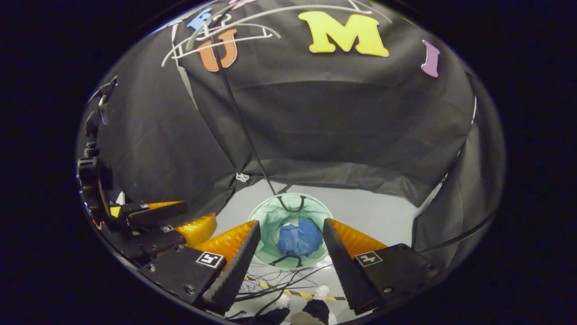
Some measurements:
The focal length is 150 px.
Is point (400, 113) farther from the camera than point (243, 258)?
yep
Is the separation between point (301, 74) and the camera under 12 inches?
nope
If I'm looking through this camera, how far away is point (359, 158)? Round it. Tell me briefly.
Its depth is about 33 inches.
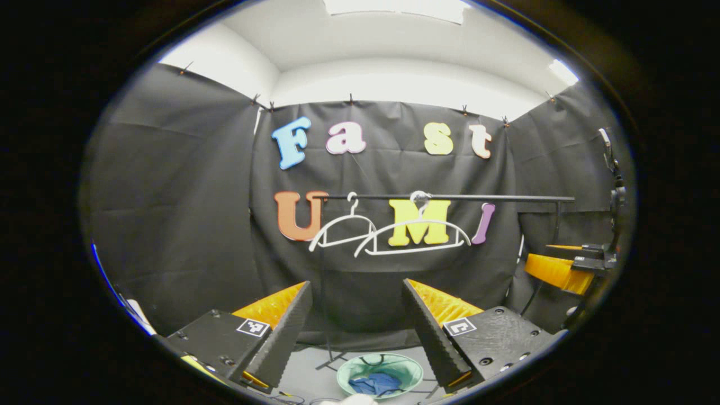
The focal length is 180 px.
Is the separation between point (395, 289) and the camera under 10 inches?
nope
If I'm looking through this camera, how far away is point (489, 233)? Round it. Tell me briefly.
Its depth is about 31 inches.
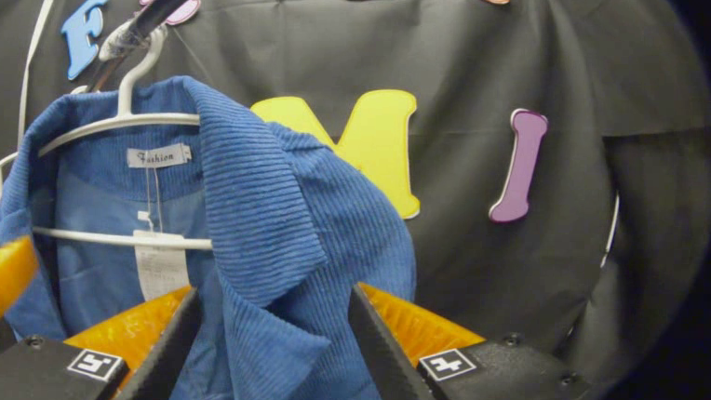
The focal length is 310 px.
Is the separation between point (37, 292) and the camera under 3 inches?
nope
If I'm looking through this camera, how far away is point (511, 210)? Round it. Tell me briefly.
Its depth is about 26 inches.
